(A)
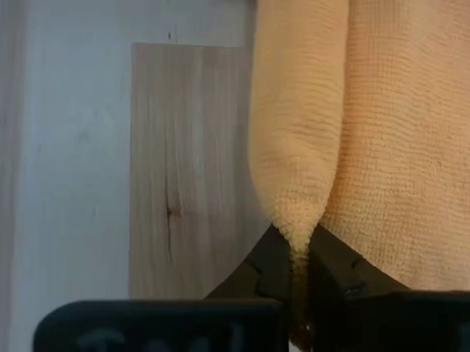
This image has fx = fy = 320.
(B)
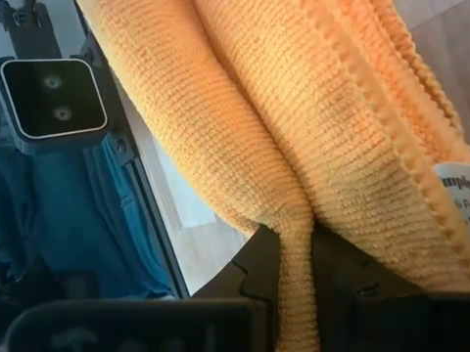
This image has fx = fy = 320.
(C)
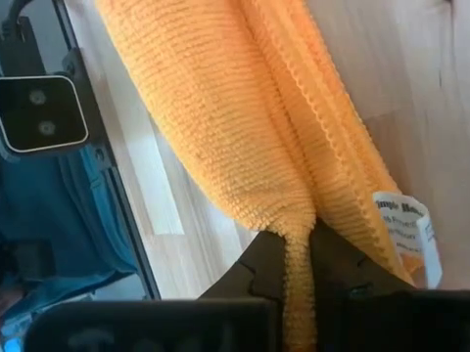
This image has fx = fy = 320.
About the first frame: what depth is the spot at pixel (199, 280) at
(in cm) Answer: 9.9 cm, roughly.
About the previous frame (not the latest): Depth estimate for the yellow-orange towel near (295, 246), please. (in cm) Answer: The depth is 8.6 cm.
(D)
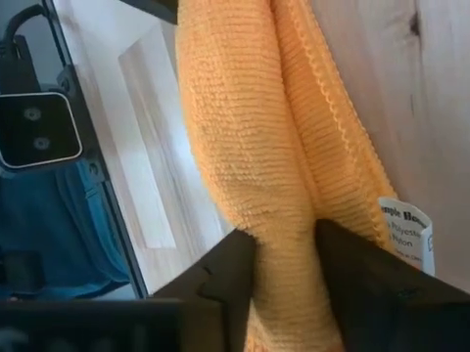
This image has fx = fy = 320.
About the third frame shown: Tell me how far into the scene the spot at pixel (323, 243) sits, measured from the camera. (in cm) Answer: About 8.4 cm.
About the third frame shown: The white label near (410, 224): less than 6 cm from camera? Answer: no
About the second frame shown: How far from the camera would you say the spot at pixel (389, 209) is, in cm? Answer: 7.1 cm.
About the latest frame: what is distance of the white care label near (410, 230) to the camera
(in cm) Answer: It's 7.8 cm away.
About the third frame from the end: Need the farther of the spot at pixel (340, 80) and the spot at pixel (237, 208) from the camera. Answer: The spot at pixel (237, 208) sits farther back.
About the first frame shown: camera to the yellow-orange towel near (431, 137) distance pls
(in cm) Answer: Around 10.6 cm.
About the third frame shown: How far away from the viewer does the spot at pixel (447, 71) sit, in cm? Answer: About 7.0 cm from the camera.
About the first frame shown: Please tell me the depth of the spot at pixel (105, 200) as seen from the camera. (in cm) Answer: It's 9.7 cm away.
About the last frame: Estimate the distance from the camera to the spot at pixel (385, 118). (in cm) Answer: Around 8.0 cm.
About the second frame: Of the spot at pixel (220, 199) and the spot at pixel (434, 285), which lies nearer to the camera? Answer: It's the spot at pixel (434, 285).
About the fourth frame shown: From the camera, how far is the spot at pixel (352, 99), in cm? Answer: The spot at pixel (352, 99) sits about 8.2 cm away.
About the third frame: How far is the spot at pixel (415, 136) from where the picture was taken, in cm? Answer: Roughly 7.8 cm.
